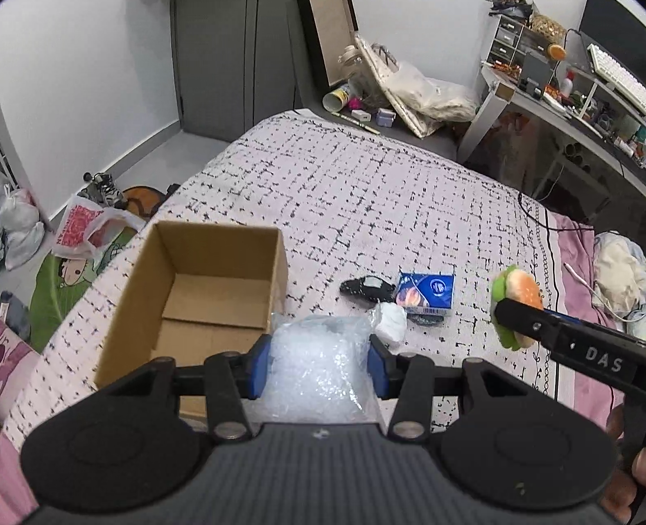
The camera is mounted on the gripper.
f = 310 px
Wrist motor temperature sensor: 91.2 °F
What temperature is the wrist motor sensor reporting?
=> 91.2 °F
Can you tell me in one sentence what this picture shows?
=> A black gripper is held over a bed with a few items on it, including an open cardboard box, in a cluttered room.
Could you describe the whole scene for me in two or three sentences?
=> A black gripper with blue parts reaches over a bed covered in a white sheet with dark and pinkish marks. On the bed are an open cardboard box, clear plastic wrapping, a small blue packet, a dark object and something that looks like a burger or sandwich. Around the bed are a grey cabinet, a cluttered desk with a keyboard and monitor, and some plastic bags on the floor.
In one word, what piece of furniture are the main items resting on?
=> Bed
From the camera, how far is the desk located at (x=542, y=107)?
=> 18.5 in
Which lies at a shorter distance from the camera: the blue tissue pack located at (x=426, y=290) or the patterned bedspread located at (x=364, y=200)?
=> The blue tissue pack
